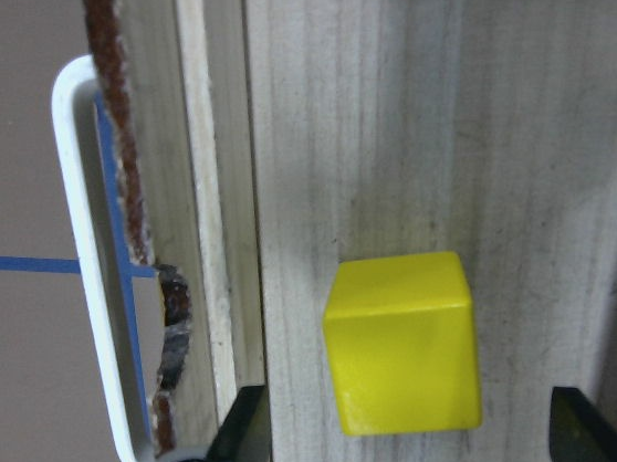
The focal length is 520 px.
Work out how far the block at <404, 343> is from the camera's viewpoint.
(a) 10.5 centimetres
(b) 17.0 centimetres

(b)

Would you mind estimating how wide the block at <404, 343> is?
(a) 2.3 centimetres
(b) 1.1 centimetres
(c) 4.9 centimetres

(c)

